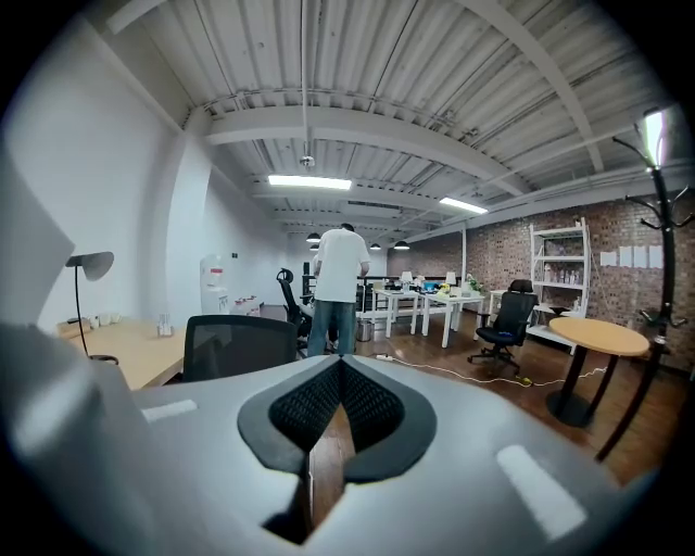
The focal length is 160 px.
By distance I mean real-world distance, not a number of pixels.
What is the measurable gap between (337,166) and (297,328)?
2.936 m

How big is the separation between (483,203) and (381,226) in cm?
277.2

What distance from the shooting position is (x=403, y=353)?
205.8 centimetres

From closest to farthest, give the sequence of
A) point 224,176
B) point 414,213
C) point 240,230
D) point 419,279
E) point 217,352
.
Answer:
1. point 217,352
2. point 224,176
3. point 240,230
4. point 419,279
5. point 414,213

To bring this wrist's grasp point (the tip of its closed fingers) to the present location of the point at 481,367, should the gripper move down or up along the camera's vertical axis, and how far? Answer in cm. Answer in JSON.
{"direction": "down", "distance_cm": 108.4}

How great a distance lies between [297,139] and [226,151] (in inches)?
44.81

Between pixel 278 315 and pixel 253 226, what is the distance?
85.30 inches

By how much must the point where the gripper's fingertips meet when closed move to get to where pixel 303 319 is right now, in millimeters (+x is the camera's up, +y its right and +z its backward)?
(-478, -462, -1716)

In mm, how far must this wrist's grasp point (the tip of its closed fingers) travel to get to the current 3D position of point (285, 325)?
519

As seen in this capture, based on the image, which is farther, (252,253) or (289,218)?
(289,218)

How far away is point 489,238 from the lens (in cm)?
327.8

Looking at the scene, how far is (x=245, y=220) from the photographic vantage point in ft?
10.033

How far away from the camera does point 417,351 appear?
2095mm

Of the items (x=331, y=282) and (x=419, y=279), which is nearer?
(x=331, y=282)

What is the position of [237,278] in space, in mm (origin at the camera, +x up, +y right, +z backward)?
(-91, -2065, -2843)

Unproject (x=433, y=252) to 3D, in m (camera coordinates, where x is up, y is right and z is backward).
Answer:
(0.721, 3.019, -5.100)

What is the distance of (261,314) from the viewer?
359.9 cm

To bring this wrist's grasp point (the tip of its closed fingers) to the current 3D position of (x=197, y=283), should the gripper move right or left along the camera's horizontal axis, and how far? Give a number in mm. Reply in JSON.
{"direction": "left", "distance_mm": 1637}

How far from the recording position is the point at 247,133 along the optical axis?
4.188 ft

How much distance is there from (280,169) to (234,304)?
2.605m

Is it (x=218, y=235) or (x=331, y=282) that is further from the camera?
(x=218, y=235)

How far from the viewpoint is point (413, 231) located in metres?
5.231

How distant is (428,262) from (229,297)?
5710 mm

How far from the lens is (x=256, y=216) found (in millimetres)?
3582

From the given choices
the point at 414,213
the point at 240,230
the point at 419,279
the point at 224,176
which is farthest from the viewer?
the point at 414,213

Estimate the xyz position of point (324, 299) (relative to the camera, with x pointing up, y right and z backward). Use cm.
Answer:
(-22.7, -18.0, -145.1)

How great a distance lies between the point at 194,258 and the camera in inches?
56.04
